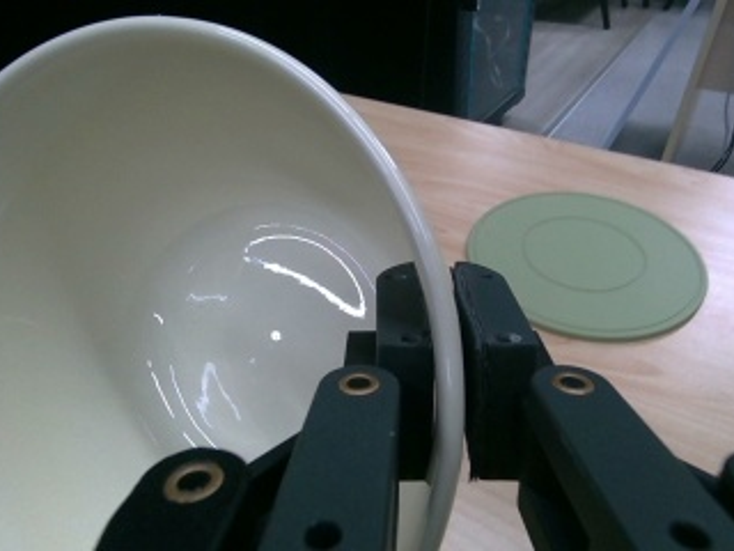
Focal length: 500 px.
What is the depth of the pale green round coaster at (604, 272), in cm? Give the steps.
Real size ≈ 15.8 cm
Edges: (469, 236), (705, 295)
Size in the image = √((705 − 469)² + (295 − 236)²) = 243 px
Distance = focal length × real size ÷ size in the image = 500 × 15.8 ÷ 243 = 32.5 cm
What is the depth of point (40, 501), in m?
0.12
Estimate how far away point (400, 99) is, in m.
1.42
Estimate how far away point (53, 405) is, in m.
0.14
